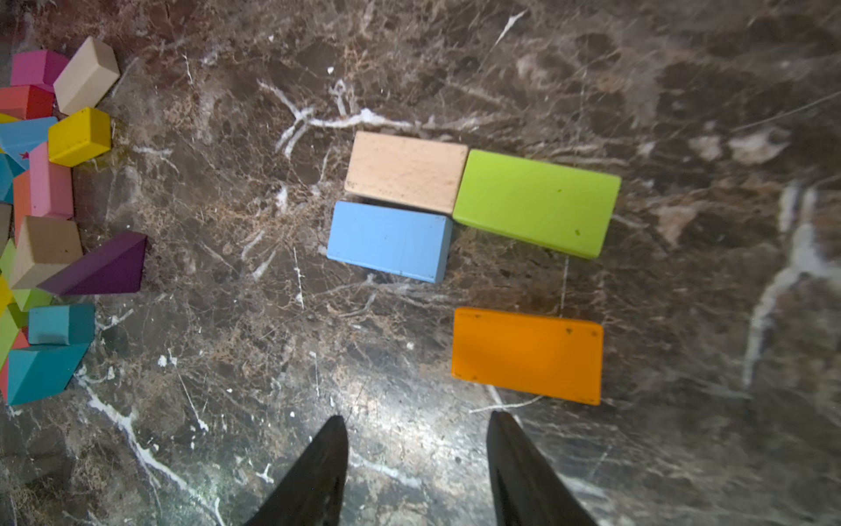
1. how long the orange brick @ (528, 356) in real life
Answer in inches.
2.3 inches
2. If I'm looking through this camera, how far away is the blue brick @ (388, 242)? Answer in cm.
14.1 centimetres
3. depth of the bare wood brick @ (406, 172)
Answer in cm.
14.0 centimetres
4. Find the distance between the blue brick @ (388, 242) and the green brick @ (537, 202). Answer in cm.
6.8 centimetres
